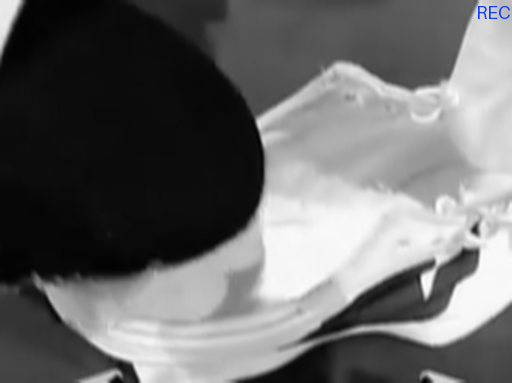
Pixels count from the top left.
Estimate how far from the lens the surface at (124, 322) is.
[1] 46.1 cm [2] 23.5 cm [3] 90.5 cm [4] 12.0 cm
4
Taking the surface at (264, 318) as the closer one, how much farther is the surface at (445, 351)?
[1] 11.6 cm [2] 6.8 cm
2
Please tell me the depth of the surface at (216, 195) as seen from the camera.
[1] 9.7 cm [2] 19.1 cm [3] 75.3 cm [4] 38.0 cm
1
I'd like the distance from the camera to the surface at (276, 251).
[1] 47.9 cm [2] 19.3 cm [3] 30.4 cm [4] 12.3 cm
2
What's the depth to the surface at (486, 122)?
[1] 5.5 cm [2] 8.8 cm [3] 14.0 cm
3
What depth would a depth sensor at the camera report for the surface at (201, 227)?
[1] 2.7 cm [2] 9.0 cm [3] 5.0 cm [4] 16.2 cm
2
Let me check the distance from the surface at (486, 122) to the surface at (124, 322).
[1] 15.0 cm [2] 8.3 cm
1
